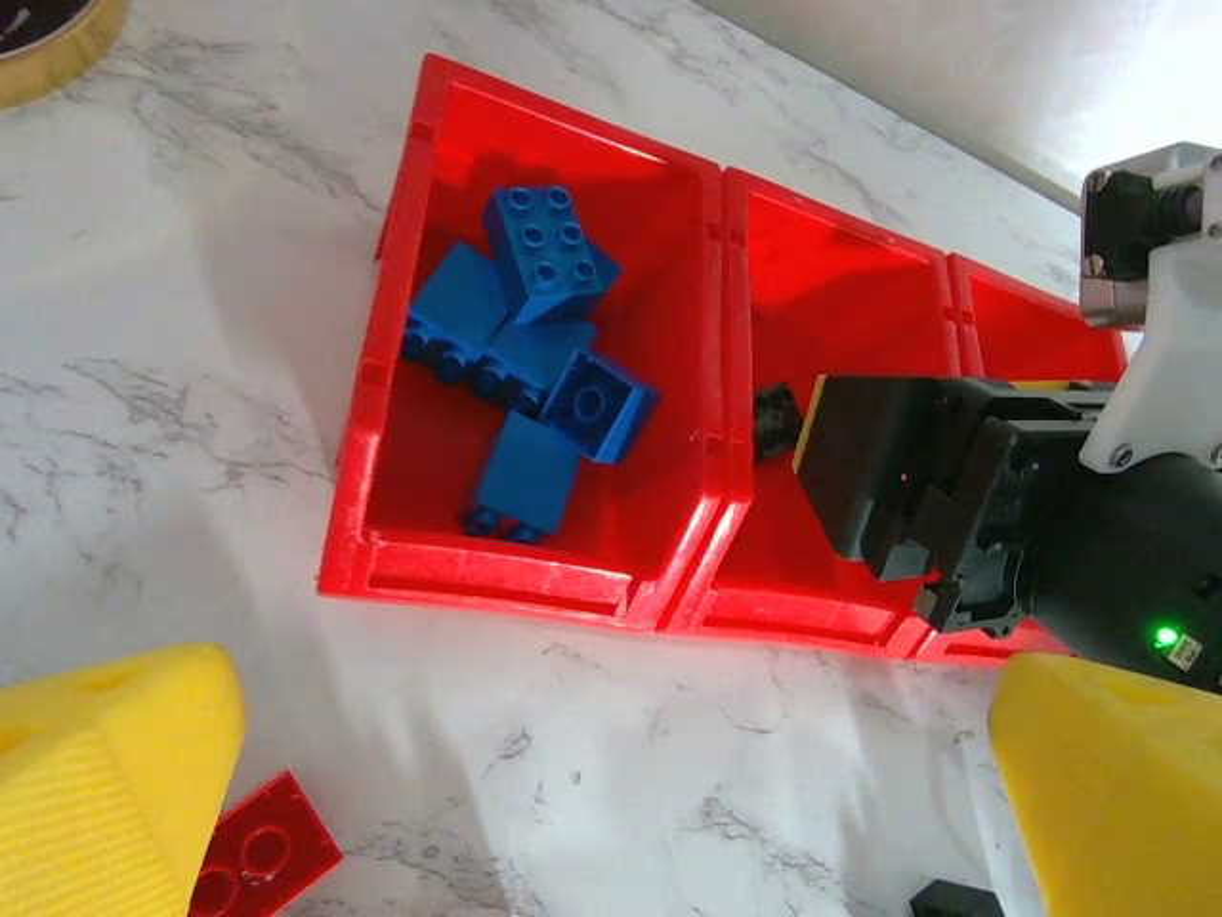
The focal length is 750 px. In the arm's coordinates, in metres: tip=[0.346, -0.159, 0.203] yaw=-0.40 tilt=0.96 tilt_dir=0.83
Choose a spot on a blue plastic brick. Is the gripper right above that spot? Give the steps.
Blue plastic brick: at (600, 409)
Where the gripper would land: (373, 717)
Offset right in the image: about 0.057 m
Offset up in the image: about 0.106 m
Image right, in the arm's axes = (cos(yaw), sin(yaw)) = (cos(-0.40), sin(-0.40)) = (0.921, -0.389)
Image up, in the arm's axes = (-sin(yaw), cos(yaw)) = (0.389, 0.921)
Move = offset right * image right + offset up * image up = 0.057 * (0.921, -0.389) + 0.106 * (0.389, 0.921) = (0.094, 0.075) m
Goal = tip + move = (0.346, -0.159) + (0.094, 0.075) = (0.440, -0.084) m
Distance to move = sqrt(0.094^2 + 0.075^2) = 0.120 m
Lined up (within 0.02 m)? 0.120 >= 0.02, so no
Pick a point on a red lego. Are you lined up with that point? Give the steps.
Red lego: at (270, 851)
Where the gripper would land: (373, 717)
Offset right in the image: about -0.028 m
Offset up in the image: about -0.039 m
Image right, in the arm's axes = (cos(yaw), sin(yaw)) = (cos(-0.40), sin(-0.40)) = (0.921, -0.389)
Image up, in the arm's axes = (-sin(yaw), cos(yaw)) = (0.389, 0.921)
Move = offset right * image right + offset up * image up = -0.028 * (0.921, -0.389) + (-0.039) * (0.389, 0.921) = (-0.041, -0.025) m
Goal = tip + move = (0.346, -0.159) + (-0.041, -0.025) = (0.305, -0.184) m
Distance to move = sqrt((-0.041)^2 + (-0.025)^2) = 0.048 m
Lined up (within 0.02 m)? 0.048 >= 0.02, so no
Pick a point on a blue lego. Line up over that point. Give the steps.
Blue lego: at (554, 276)
Where the gripper would land: (373, 717)
Offset right in the image: about 0.035 m
Offset up in the image: about 0.153 m
Image right, in the arm's axes = (cos(yaw), sin(yaw)) = (cos(-0.40), sin(-0.40)) = (0.921, -0.389)
Image up, in the arm's axes = (-sin(yaw), cos(yaw)) = (0.389, 0.921)
Move = offset right * image right + offset up * image up = 0.035 * (0.921, -0.389) + 0.153 * (0.389, 0.921) = (0.092, 0.127) m
Goal = tip + move = (0.346, -0.159) + (0.092, 0.127) = (0.438, -0.032) m
Distance to move = sqrt(0.092^2 + 0.127^2) = 0.157 m
Lined up to begin with (within 0.02 m)? 0.157 >= 0.02, so no
